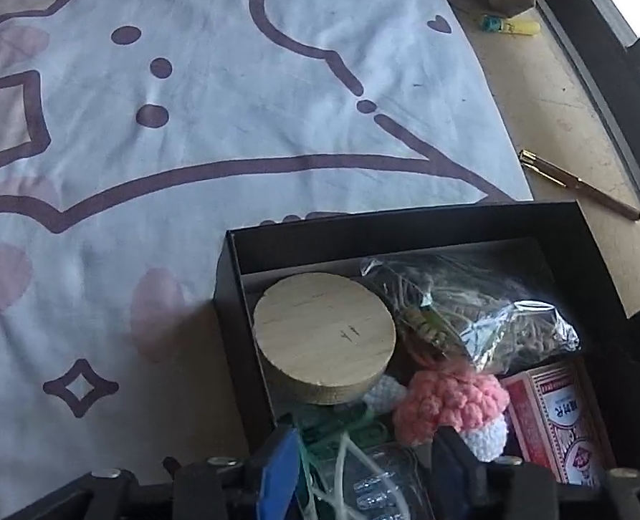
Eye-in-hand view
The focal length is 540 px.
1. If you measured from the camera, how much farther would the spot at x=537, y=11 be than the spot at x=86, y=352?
The spot at x=537, y=11 is 31.3 centimetres farther back.
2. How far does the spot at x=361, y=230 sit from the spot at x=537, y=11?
Somewhere around 47.8 centimetres.
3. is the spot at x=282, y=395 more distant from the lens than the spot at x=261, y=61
no
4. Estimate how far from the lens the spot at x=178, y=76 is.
Looks like 32.1 centimetres.
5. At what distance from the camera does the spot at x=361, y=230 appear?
It's about 24.3 centimetres away.
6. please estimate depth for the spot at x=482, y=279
Close to 27.6 centimetres.
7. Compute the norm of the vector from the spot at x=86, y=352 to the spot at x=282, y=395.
Approximately 9.7 centimetres.
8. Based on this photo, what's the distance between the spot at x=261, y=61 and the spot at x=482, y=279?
20.3 centimetres or so.
